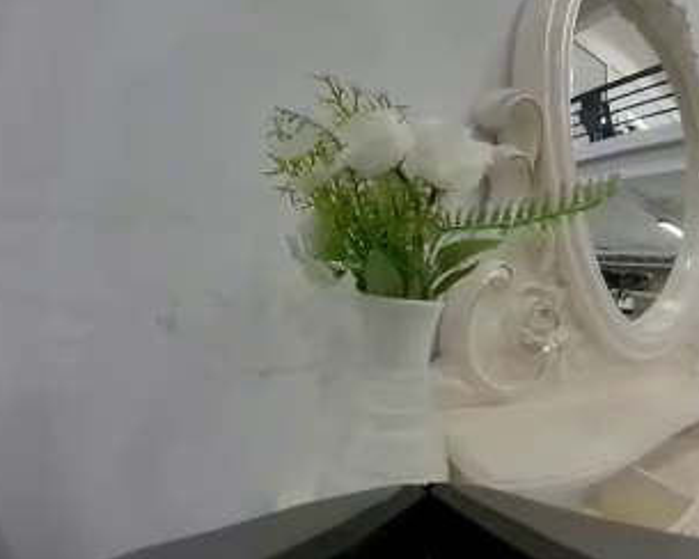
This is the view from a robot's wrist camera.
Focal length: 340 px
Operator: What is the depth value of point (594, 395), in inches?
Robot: 14.2 inches
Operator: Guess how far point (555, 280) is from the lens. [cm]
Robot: 33.7 centimetres
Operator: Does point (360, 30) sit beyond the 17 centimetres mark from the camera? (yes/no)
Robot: yes
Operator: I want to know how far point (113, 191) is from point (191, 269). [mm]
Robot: 91 millimetres
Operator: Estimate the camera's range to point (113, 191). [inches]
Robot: 10.4 inches
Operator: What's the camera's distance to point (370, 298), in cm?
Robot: 21.0 centimetres
